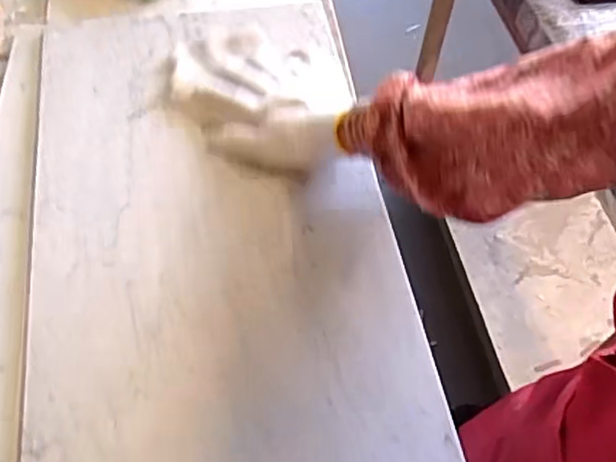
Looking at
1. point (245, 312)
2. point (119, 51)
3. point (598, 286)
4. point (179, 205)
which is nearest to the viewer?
point (245, 312)

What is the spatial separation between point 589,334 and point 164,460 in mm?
998

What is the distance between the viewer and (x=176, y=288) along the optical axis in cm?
53.0

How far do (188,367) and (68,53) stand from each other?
38.5cm

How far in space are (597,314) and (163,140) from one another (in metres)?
0.980

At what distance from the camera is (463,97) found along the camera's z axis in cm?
44.2

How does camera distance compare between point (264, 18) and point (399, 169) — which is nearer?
point (399, 169)

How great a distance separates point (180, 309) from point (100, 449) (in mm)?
117

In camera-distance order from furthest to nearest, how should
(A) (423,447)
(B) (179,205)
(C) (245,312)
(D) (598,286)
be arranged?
(D) (598,286), (B) (179,205), (C) (245,312), (A) (423,447)

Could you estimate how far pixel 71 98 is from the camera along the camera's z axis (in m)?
0.644

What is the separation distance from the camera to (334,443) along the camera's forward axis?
1.523ft

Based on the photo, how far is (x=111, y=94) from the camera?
65.0 cm

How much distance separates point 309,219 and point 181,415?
0.200 metres

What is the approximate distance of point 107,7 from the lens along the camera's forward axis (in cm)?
72.0

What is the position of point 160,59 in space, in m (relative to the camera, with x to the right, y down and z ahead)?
(-0.153, -0.179, 0.664)

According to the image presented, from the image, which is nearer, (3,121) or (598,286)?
(3,121)

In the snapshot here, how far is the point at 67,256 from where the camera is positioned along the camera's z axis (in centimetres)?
53.5

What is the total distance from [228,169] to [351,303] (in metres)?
0.175

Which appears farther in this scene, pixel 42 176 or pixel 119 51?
pixel 119 51

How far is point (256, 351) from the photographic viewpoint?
1.637 ft

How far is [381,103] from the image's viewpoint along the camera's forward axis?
19.30 inches

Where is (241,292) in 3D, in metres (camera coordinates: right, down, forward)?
(-0.054, 0.050, 0.529)

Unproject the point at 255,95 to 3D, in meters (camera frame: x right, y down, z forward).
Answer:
(-0.050, -0.132, 0.614)
